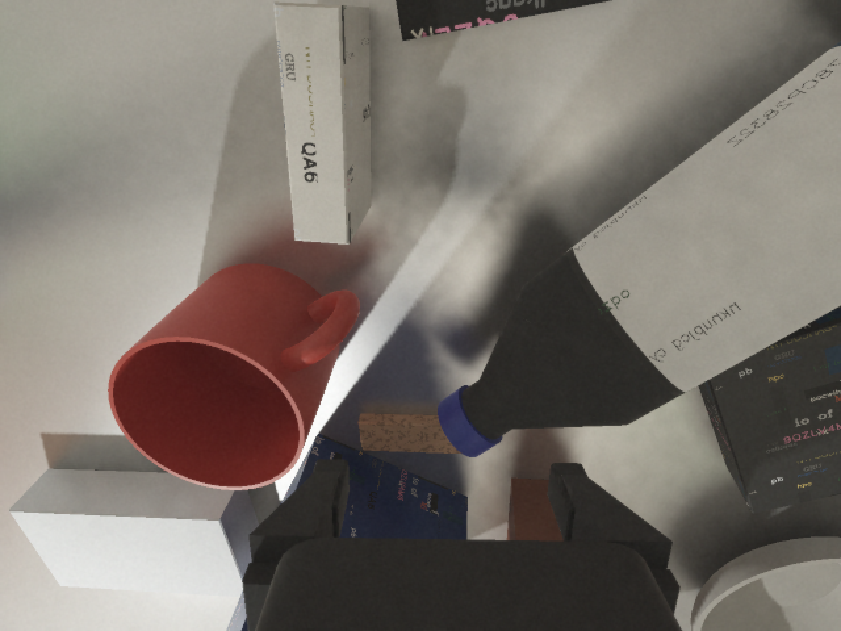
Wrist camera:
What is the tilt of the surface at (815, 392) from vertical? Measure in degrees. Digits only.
90
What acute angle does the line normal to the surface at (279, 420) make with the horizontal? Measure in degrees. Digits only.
1
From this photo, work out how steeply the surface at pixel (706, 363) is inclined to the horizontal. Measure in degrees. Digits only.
19
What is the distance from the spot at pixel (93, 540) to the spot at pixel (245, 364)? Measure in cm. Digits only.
15.9
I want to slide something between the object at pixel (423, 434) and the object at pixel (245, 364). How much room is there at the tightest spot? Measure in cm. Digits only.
2.9
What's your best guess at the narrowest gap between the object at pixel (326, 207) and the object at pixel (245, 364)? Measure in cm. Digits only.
2.8
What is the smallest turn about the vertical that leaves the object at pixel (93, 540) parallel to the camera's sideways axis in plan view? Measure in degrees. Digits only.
4
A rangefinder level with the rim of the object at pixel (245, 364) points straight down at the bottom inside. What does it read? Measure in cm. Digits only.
6.5
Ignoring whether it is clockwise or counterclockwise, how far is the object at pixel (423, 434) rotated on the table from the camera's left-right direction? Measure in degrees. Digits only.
3
